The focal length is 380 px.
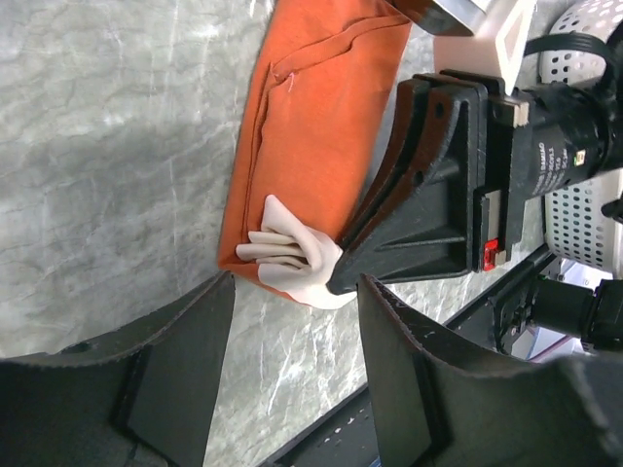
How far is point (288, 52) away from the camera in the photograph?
0.612 ft

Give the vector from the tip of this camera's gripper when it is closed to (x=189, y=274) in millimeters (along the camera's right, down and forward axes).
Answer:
(-52, 1, 32)

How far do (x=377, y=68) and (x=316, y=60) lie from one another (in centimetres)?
5.1

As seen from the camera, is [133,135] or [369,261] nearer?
[133,135]

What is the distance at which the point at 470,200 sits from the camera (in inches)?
7.46

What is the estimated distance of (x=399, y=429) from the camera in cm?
8.1

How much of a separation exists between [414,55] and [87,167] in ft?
0.731

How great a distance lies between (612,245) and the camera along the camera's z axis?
1.427ft

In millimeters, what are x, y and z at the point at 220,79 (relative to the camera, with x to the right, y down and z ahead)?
(-42, -73, 176)

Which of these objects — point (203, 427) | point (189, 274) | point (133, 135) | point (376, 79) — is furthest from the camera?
point (376, 79)

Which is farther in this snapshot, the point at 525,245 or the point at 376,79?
the point at 525,245

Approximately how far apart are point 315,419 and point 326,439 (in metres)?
0.022

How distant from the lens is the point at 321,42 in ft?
0.644

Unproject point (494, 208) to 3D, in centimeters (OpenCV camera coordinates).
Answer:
(9.2, -1.4, 19.0)

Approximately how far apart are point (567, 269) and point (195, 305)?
0.628 meters

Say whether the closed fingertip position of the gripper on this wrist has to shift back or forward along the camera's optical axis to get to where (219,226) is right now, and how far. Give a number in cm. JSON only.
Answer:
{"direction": "forward", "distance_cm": 3.9}

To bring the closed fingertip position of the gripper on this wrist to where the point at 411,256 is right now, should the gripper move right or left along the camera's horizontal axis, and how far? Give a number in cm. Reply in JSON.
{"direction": "right", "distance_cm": 6.3}

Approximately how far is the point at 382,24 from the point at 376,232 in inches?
4.93

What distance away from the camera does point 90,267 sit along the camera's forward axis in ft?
0.500

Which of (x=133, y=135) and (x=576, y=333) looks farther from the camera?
(x=576, y=333)

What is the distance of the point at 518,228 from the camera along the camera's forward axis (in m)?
0.196

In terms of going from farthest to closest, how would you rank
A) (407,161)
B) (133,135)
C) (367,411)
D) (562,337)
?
(562,337) → (367,411) → (407,161) → (133,135)

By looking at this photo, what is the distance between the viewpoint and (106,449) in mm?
63

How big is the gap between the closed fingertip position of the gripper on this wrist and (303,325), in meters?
0.096

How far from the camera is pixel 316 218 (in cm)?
21.6

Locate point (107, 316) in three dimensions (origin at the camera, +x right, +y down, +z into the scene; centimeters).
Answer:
(-8.6, 3.4, 16.0)

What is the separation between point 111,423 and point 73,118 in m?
0.122
